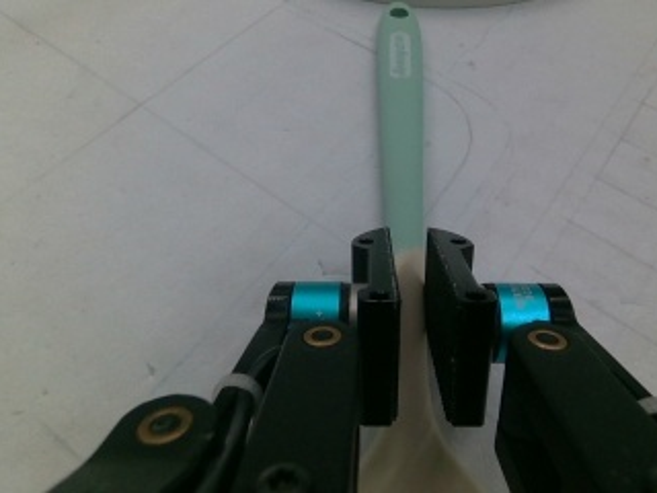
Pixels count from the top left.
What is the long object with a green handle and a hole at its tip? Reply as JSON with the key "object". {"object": "spatula"}
Distance of the spot at (189, 208) from the lens? Report lengths in inches. Number only. 5.1
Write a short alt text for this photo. A black robotic gripper holds a spatula with a green handle over a pale surface.
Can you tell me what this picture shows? It shows a close-up of two black gripper jaws with bright blue parts closing around a kitchen utensil above a whitish surface with faint lines.
Let me know the depth of the spot at (290, 44). Report lengths in inches. Number only. 6.5
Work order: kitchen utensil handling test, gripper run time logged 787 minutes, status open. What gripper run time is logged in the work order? 787 minutes
Looking at this photo, would you say the spot at (179, 214) is nearer to the camera than the spot at (81, 38)? yes
What distance separates the cream-coloured blade located at (401, 124) from the camera? Report lengths in inches. Number only. 5.2
